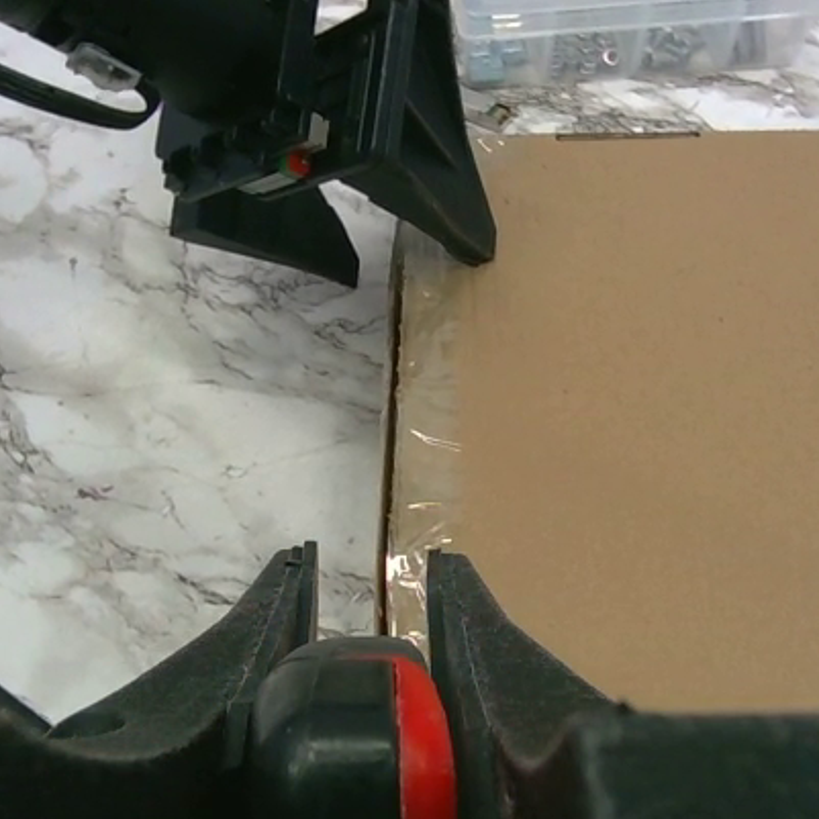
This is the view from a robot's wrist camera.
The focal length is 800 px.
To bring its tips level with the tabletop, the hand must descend 0.140m.
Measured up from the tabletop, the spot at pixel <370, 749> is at 0.200m.
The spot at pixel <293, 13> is 0.146m above the tabletop.
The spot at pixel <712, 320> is 0.064m above the tabletop.
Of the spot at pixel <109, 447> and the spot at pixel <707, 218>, the spot at pixel <109, 447> is lower.
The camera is 0.277m above the tabletop.
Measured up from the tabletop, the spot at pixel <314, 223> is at 0.044m.
